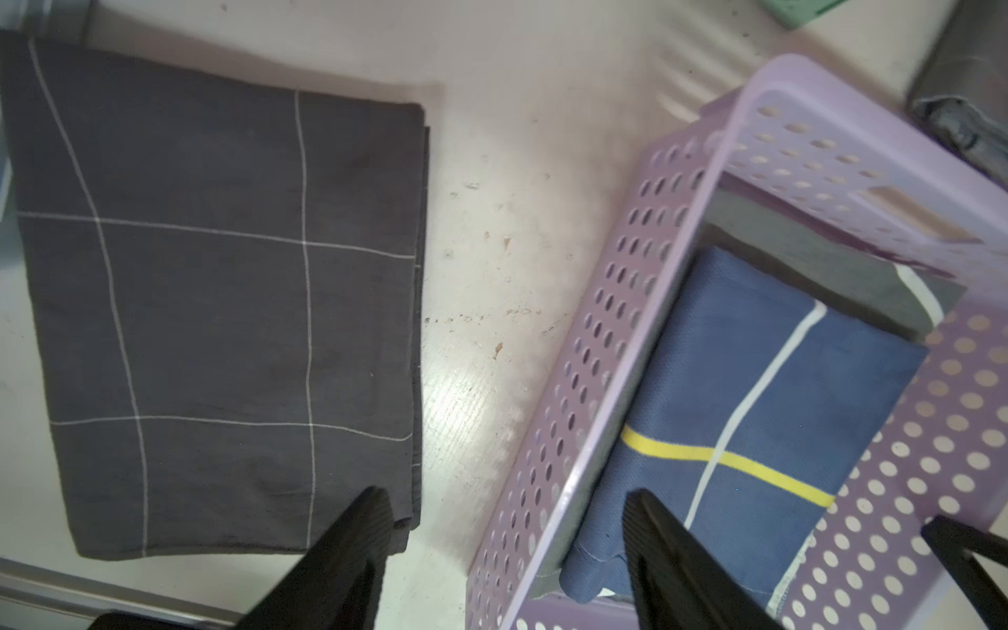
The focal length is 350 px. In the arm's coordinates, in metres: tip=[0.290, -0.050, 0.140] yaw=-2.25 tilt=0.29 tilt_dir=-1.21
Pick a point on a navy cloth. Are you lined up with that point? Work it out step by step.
Navy cloth: at (810, 425)
Spot straight below the gripper: (473, 351)
Offset right in the picture ≈ 0.203 m
Offset up in the picture ≈ -0.043 m
Picture right, in the arm's axes = (cos(yaw), sin(yaw)) = (cos(-2.25), sin(-2.25)) = (-0.628, -0.778)
Picture up, in the arm's axes = (-sin(yaw), cos(yaw)) = (0.778, -0.628)
Move = offset right × picture right + offset up × picture up = 0.203 × (-0.628, -0.778) + (-0.043) × (0.778, -0.628) = (-0.161, -0.131) m
Goal = tip + move = (0.290, -0.050) + (-0.161, -0.131) = (0.129, -0.181) m
Distance to move = √((-0.161)² + (-0.131)²) = 0.208 m
Lined up (within 0.02 m)? 0.208 ≥ 0.02, so no
